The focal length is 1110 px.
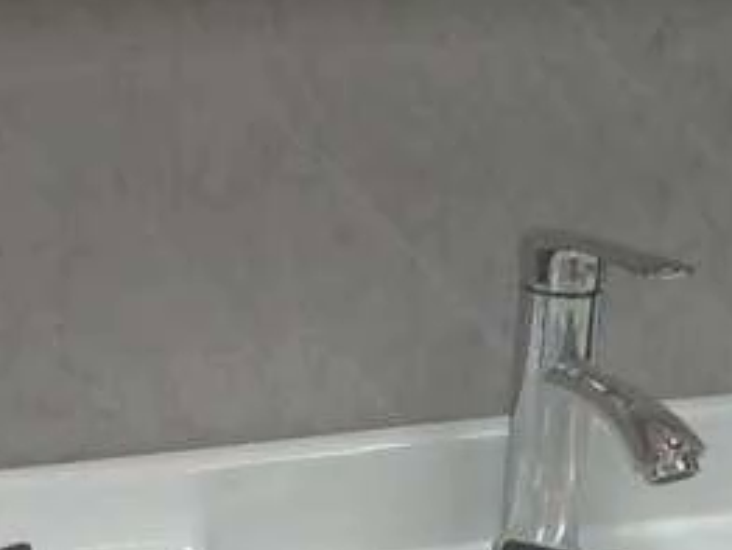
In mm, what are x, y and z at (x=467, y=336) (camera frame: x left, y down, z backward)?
(-58, 36, -658)

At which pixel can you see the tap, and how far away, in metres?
(565, 381), 0.570 metres

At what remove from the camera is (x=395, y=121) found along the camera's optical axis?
61.7 cm

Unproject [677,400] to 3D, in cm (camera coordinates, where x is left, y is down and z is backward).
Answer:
(-19.0, 7.8, -70.8)

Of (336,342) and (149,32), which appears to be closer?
(149,32)

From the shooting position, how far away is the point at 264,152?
1.960ft

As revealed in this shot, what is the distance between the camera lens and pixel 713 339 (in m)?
0.712

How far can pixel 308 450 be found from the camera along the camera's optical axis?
61.9 cm

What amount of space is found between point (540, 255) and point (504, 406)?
137 millimetres

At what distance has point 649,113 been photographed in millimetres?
665

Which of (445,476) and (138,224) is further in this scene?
(445,476)

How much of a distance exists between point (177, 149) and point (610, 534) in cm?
34.2

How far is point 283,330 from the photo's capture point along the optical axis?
0.621 meters

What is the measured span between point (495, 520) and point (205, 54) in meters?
0.314

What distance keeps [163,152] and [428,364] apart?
20.0cm

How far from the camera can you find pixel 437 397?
65.9 cm

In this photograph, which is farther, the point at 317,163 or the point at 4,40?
the point at 317,163

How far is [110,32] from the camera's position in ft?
1.834
